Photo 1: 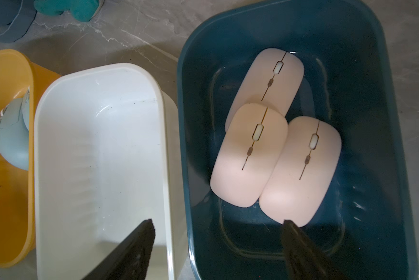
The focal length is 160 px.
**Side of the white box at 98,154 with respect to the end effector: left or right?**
left

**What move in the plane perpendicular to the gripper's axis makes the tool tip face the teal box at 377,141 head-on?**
12.9 cm to the right, then 2.8 cm up

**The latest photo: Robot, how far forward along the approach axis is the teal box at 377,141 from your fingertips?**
5.1 cm

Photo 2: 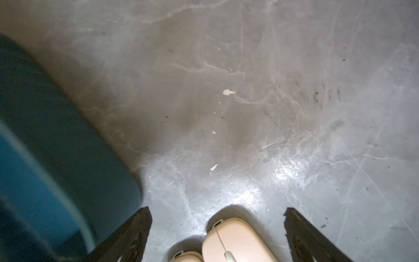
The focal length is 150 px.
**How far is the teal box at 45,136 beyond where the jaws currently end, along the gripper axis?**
1.8 cm

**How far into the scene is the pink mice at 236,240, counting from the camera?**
14.5 cm

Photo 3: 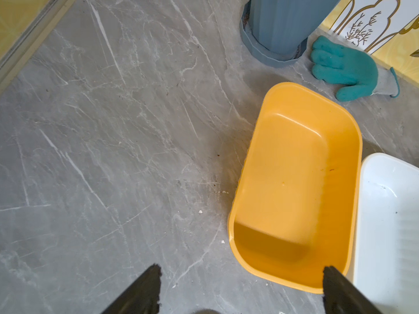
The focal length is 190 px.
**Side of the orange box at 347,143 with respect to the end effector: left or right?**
right

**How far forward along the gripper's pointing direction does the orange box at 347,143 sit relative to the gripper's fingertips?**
22.6 cm

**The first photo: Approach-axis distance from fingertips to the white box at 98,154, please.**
13.8 cm

